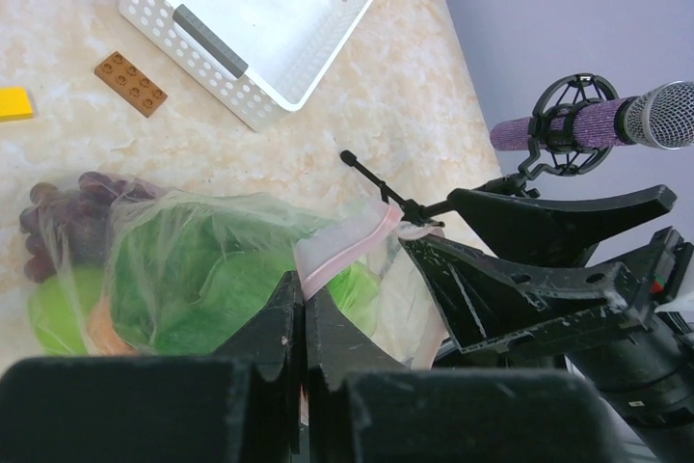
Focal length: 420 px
Determine the physical width of the brown block.
A. 0.008 m
B. 0.016 m
C. 0.034 m
D. 0.070 m
-> C. 0.034 m
